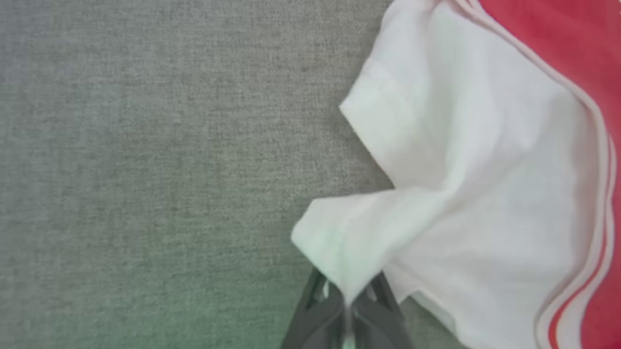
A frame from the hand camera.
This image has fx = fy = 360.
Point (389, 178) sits 114 millimetres from the camera.
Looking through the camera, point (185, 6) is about 130 millimetres away.
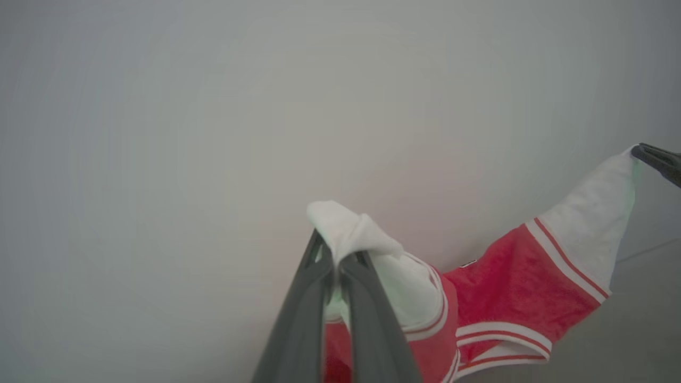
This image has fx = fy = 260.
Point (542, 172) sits 349 millimetres from the camera.
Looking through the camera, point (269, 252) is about 281 millimetres away.
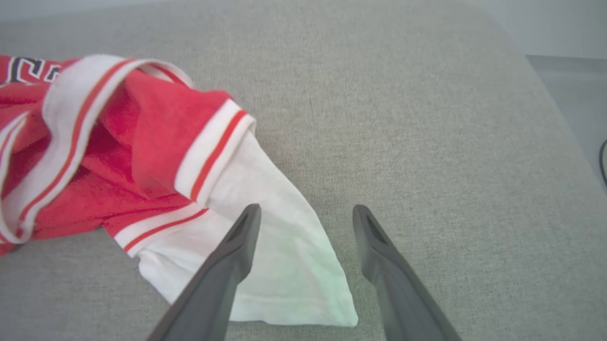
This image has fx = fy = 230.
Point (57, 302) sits 146 millimetres from the camera.
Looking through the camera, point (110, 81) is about 105 millimetres away.
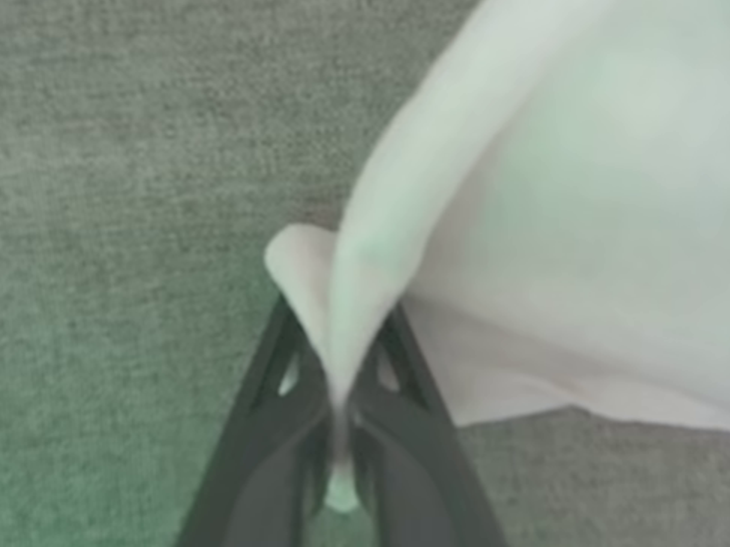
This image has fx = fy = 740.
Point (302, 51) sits 86 millimetres from the camera.
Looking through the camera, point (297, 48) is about 86 millimetres away.
